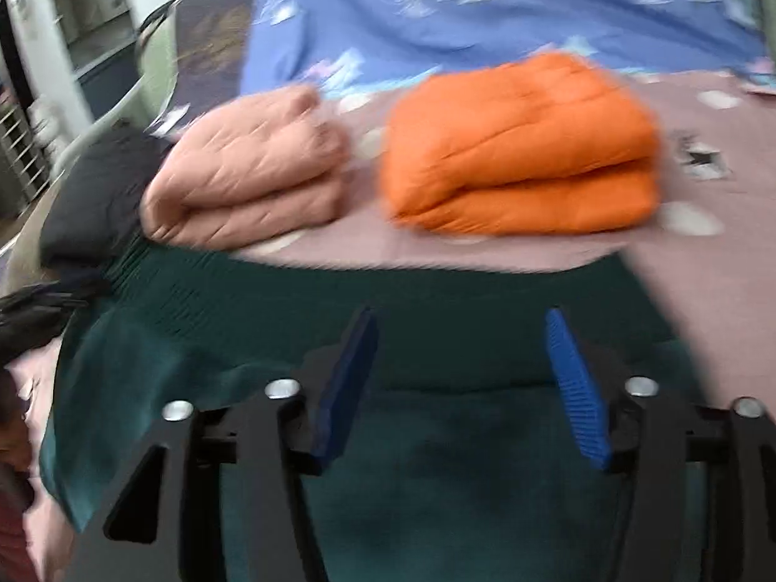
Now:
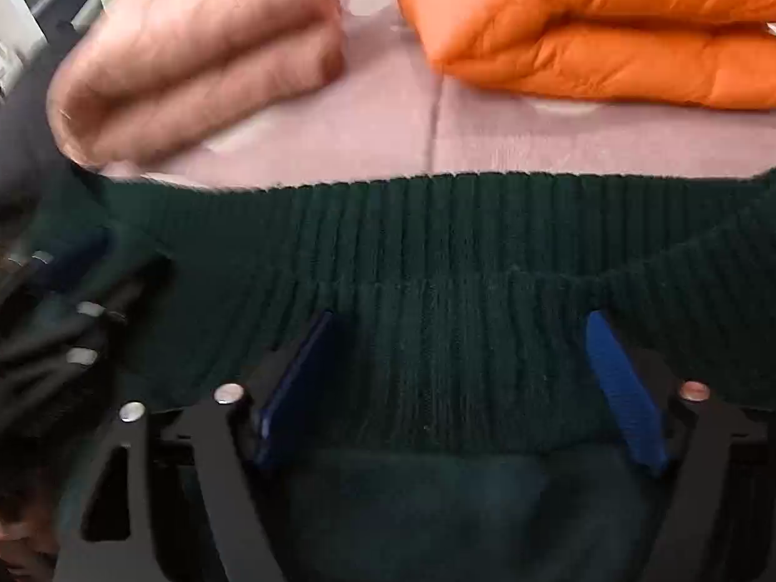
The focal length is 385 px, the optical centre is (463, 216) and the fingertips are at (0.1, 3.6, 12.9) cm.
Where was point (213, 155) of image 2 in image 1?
[259, 254]
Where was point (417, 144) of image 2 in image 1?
[386, 259]
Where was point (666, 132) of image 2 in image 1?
[536, 250]
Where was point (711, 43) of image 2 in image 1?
[575, 187]
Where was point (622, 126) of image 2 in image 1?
[504, 249]
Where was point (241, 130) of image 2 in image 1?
[277, 243]
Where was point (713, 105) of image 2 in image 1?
[577, 230]
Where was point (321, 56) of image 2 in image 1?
[331, 199]
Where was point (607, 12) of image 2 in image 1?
[492, 182]
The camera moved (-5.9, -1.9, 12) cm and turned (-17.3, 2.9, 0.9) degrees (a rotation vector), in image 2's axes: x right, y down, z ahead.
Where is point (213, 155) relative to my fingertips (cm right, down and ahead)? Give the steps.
Same point in image 1: (259, 254)
Lens distortion: too large to triangulate
Depth ≈ 20.8 cm
Right of the camera ≈ -16.0 cm
Down from the camera ≈ -3.9 cm
Offset = (right, down, depth) - fingertips = (-16.0, -3.9, 20.8) - (0.1, 3.6, 12.9) = (-16.1, -7.5, 7.9) cm
Between the fingers? no
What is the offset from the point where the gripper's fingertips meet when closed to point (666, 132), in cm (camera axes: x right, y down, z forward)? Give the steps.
Same point in image 1: (536, 250)
Lens distortion: too large to triangulate
Depth ≈ 16.4 cm
Right of the camera ≈ 9.8 cm
Down from the camera ≈ -4.1 cm
Offset = (right, down, depth) - fingertips = (9.8, -4.1, 16.4) - (0.1, 3.6, 12.9) = (9.7, -7.7, 3.5) cm
Between the fingers? no
